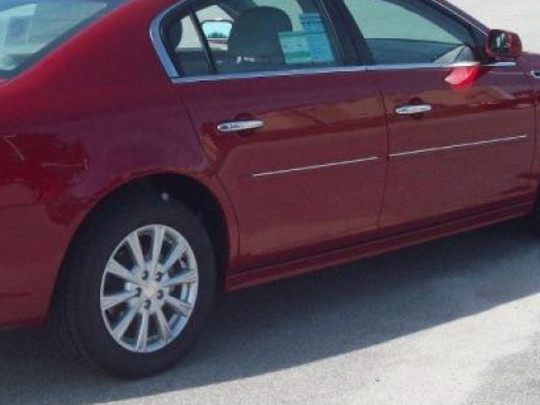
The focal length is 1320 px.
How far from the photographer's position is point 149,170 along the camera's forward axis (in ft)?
16.3

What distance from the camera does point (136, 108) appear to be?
5.01 meters

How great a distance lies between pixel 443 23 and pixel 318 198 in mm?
1358

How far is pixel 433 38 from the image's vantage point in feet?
21.1

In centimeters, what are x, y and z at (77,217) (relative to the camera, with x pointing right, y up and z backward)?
(-70, -5, -477)

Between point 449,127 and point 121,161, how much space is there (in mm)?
1913

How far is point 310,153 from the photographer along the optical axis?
5559 millimetres

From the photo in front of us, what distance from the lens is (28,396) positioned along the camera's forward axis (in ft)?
16.2

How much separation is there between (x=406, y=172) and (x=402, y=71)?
1.51 feet

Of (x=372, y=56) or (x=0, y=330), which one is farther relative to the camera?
(x=372, y=56)

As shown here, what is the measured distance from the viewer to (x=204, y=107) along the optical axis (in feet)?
17.1

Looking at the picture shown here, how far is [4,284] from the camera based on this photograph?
463 cm

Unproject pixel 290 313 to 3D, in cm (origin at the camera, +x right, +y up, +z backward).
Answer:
(9, -50, -603)

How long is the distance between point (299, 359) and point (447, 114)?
1.49 metres

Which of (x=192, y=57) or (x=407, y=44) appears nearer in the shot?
(x=192, y=57)

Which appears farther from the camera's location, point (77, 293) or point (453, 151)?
point (453, 151)

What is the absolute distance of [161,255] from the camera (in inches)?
200

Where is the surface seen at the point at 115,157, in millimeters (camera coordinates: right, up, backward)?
(-573, 166, -4868)

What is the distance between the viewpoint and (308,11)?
230 inches

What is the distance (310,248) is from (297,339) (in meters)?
0.39

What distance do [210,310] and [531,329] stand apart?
1434mm
